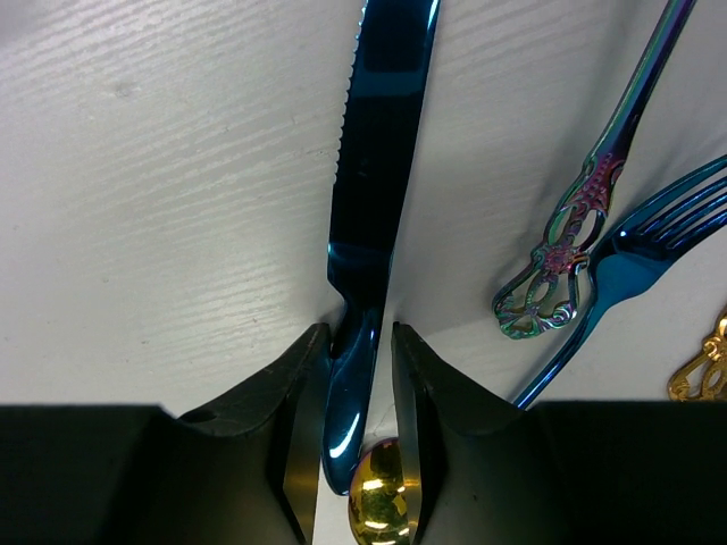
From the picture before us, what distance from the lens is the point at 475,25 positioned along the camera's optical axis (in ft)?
0.343

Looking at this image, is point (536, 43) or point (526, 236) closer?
point (536, 43)

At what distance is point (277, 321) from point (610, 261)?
10.5cm

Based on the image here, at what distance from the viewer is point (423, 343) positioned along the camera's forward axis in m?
0.120

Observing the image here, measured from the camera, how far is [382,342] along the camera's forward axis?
0.496ft

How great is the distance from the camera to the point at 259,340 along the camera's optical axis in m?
0.152

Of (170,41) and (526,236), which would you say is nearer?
(170,41)

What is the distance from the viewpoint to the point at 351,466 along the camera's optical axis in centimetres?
17.5

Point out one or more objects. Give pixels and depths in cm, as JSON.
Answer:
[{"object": "blue fork", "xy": [642, 256], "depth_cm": 13.0}, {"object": "iridescent ornate handle", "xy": [568, 244], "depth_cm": 12.4}]

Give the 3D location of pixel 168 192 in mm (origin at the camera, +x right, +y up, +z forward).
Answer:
(-54, 22, 127)

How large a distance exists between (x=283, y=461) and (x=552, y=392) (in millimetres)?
123

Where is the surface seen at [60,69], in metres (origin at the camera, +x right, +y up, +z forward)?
(-0.075, 0.051, 0.112)

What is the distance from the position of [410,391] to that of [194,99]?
0.294 feet

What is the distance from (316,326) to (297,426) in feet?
0.195

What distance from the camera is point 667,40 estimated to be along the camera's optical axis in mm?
99

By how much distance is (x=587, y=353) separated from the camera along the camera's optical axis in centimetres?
15.2

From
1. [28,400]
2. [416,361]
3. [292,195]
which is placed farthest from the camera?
[28,400]

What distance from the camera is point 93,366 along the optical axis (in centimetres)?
15.9
